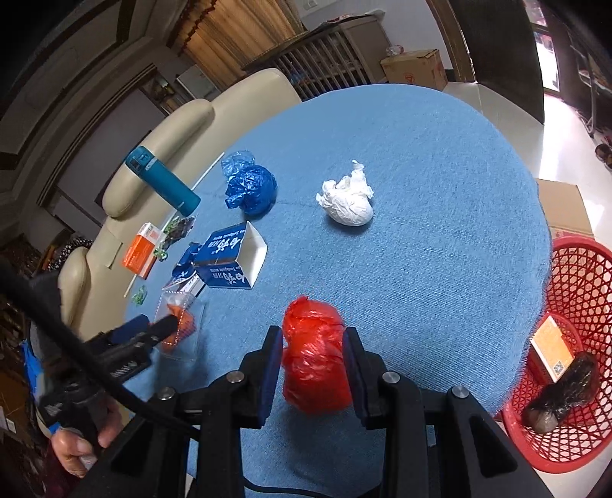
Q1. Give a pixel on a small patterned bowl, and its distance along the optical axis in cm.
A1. Not visible

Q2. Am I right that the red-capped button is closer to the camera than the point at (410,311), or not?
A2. No red-capped button in this image

Q3. Where in the image do you see the tabletop, and how far from the camera (in cm)?
A3. (421,230), 18.4 cm

Q4. Point to the red bag.
A4. (314,364)

Q5. Which is the closer of the two, the point at (319,276) or the point at (147,434)?
A5. The point at (147,434)

